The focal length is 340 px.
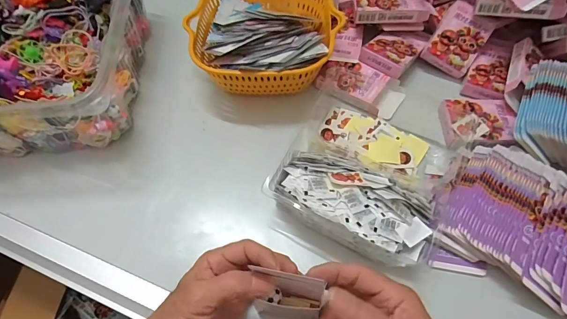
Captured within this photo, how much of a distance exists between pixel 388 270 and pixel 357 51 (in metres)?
0.32

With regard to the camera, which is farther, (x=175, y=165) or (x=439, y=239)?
(x=175, y=165)

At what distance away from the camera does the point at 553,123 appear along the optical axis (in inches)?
16.41

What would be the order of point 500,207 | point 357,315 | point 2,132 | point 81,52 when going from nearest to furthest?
1. point 357,315
2. point 500,207
3. point 2,132
4. point 81,52

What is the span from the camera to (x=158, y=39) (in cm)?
59.3

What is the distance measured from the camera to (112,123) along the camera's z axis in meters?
0.44

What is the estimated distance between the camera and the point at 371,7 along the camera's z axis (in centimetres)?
50.8

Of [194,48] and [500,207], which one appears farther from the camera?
[194,48]

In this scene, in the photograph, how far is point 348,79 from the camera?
49.9 centimetres

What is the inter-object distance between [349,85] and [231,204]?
235 mm

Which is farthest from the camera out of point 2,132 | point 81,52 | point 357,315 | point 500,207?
point 81,52

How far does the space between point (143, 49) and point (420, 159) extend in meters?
0.47

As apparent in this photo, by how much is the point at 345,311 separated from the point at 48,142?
429 millimetres

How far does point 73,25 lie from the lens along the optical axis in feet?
1.65

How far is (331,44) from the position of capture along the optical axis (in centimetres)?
45.0

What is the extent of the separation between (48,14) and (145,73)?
14.7 cm

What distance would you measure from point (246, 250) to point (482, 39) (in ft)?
1.50

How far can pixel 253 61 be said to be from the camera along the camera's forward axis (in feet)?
1.47

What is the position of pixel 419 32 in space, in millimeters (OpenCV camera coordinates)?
(216, -202, 561)

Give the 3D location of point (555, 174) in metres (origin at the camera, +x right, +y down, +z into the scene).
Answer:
(0.310, 0.018, 0.401)

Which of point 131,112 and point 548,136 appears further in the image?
point 131,112

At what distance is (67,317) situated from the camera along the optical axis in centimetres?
72.8

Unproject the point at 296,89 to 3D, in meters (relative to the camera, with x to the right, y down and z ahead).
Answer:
(0.018, -0.098, 0.485)
